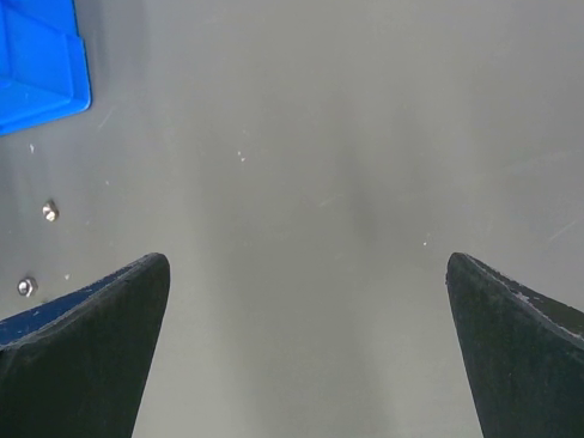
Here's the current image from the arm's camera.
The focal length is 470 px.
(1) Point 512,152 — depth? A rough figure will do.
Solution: 26 cm
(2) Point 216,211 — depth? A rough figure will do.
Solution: 32 cm
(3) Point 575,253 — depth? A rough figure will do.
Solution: 25 cm
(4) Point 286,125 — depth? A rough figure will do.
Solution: 31 cm
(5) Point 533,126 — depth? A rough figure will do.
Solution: 26 cm
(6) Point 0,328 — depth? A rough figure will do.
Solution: 9 cm
